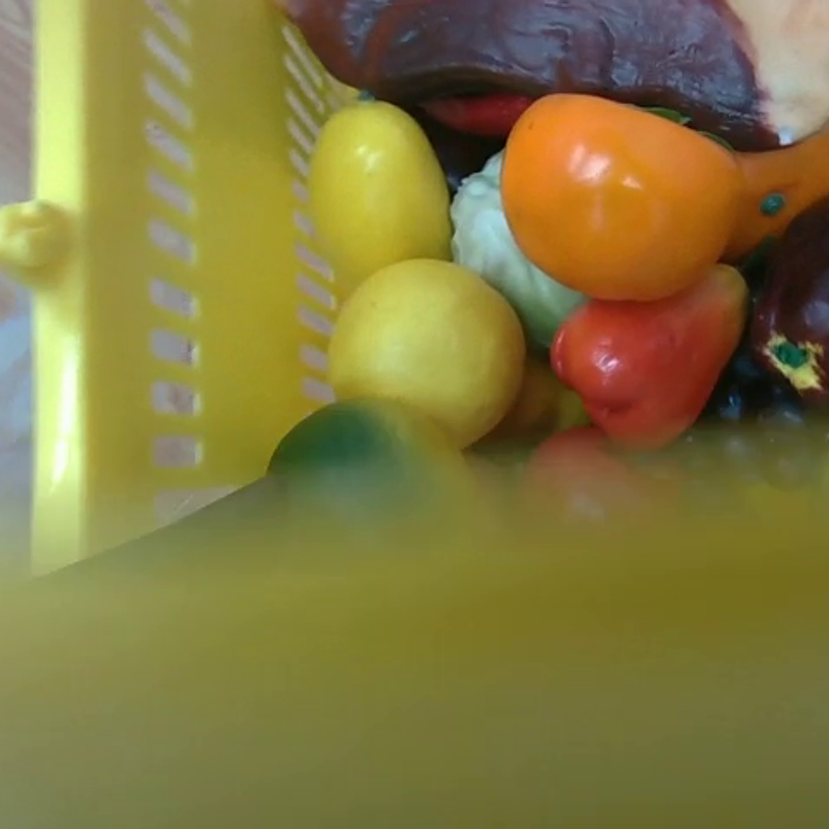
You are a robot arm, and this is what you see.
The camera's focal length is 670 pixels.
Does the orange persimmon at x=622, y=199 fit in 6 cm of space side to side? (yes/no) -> No
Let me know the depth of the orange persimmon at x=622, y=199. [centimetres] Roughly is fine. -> 20 cm
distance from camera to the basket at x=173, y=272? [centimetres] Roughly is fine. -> 20 cm
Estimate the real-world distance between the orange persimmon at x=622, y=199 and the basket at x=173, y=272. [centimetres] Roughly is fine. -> 14 cm
